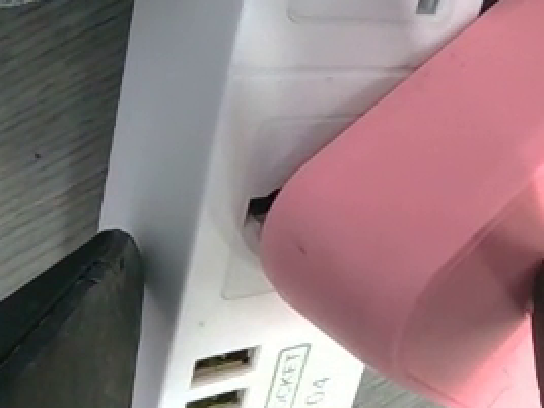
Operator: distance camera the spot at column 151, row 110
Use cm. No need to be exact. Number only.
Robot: 15
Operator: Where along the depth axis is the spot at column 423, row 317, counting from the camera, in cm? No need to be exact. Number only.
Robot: 12
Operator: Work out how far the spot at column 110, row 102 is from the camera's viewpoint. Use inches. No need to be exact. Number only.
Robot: 7
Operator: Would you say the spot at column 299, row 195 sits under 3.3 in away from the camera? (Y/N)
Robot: N
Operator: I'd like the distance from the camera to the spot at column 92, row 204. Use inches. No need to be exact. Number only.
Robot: 7
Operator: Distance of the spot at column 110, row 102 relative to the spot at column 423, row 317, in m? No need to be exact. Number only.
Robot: 0.08
